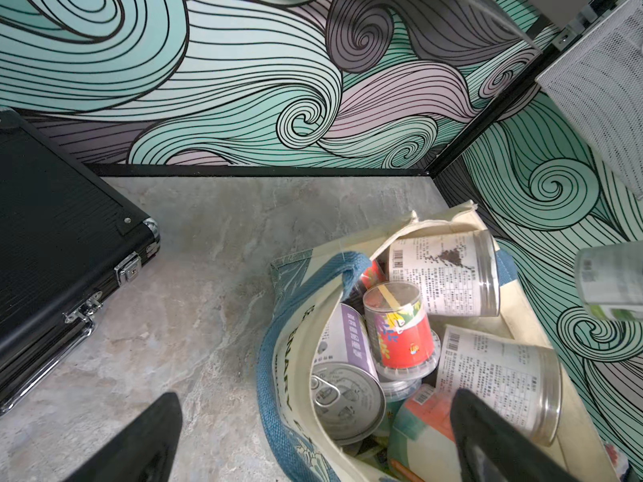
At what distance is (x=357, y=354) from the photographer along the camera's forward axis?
0.678ft

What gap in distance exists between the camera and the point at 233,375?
0.314 meters

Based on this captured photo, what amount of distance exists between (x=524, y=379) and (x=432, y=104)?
0.526 metres

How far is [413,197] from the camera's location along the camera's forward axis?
0.680 m

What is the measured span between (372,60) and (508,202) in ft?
1.608

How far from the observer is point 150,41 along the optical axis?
29.7 centimetres

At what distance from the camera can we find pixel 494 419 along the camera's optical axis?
0.253 ft

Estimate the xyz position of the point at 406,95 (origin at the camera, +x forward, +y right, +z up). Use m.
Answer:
(0.540, 0.165, 0.266)

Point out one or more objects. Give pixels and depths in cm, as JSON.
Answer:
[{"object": "red jar", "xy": [402, 334], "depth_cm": 24.2}, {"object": "black case", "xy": [18, 217], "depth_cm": 24.5}]

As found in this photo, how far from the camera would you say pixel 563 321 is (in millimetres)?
632

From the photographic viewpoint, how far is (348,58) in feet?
1.380

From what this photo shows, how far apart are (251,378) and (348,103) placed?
446 mm

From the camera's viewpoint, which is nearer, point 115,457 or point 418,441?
point 115,457

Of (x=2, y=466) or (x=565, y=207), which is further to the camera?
(x=565, y=207)

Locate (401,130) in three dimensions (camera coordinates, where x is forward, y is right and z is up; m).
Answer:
(0.628, 0.182, 0.235)

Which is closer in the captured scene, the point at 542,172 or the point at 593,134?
the point at 593,134

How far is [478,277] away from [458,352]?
80 mm

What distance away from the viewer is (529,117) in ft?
2.070
